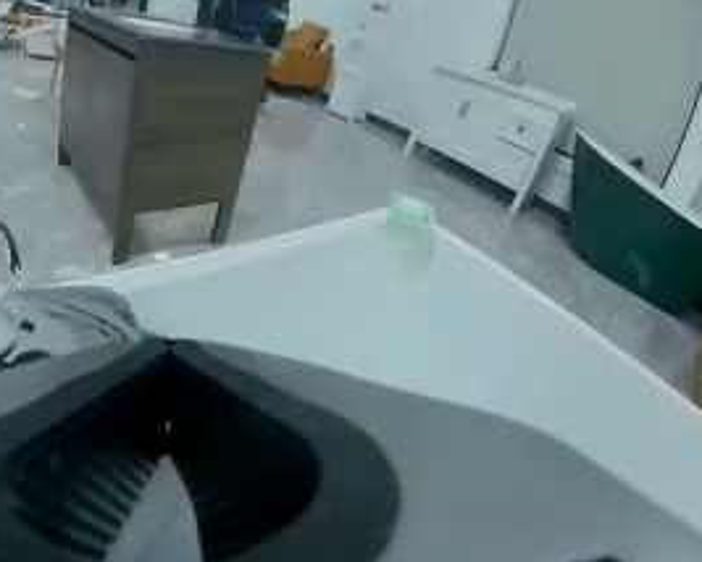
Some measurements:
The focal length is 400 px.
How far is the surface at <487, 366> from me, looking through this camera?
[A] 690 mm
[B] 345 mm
A
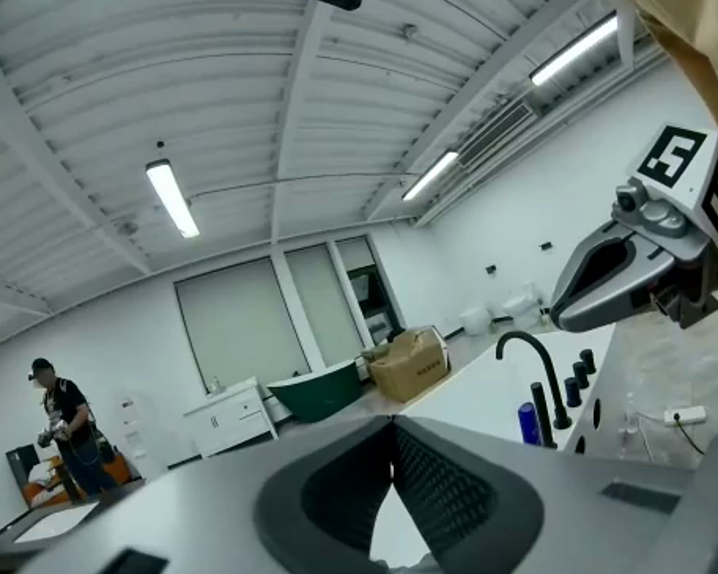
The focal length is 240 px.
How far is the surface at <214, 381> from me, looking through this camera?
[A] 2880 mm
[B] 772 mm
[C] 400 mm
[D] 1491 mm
A
